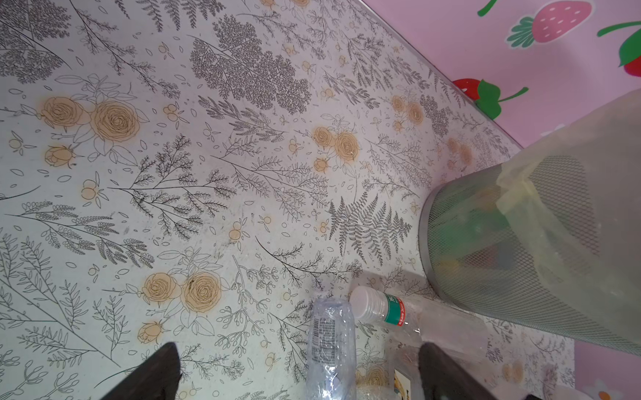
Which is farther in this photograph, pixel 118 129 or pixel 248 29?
pixel 248 29

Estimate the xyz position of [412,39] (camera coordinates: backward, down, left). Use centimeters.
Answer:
(-48.9, -28.0, -16.8)

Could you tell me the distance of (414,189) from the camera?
0.422 meters

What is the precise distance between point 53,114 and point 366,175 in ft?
1.168

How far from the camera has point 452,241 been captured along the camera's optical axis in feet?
1.184

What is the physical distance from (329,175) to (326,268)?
4.68 inches

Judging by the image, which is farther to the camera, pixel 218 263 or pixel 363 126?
pixel 363 126

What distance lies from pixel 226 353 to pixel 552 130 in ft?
2.558

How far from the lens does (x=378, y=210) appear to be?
0.377 m

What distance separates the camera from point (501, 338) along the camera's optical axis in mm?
469

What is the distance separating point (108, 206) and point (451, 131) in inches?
21.31

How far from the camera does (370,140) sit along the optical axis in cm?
39.2

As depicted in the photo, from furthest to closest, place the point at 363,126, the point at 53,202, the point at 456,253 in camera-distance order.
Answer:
the point at 363,126 → the point at 456,253 → the point at 53,202

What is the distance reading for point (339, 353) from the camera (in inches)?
10.03

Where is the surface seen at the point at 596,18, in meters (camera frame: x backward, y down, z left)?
(-0.413, -0.251, -0.407)

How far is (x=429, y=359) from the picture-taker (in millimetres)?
88

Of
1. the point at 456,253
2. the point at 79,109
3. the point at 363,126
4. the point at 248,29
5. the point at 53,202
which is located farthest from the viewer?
the point at 363,126

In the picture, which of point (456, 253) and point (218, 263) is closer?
point (218, 263)

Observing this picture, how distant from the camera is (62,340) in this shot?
18.9cm

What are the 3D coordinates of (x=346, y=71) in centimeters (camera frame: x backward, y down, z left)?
(-39.2, -18.3, -3.8)

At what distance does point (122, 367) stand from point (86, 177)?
0.168 metres

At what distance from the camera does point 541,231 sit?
0.260 meters

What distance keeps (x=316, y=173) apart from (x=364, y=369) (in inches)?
10.06
